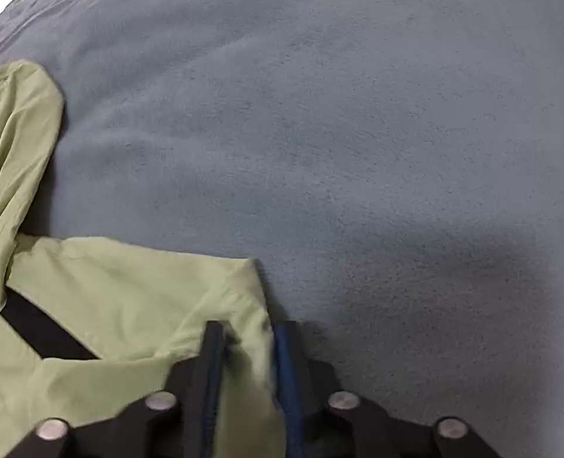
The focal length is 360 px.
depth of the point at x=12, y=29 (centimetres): 43
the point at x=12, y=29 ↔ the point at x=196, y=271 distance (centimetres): 64
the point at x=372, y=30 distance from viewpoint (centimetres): 17
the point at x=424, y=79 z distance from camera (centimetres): 15
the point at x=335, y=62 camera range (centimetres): 17
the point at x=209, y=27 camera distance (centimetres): 22
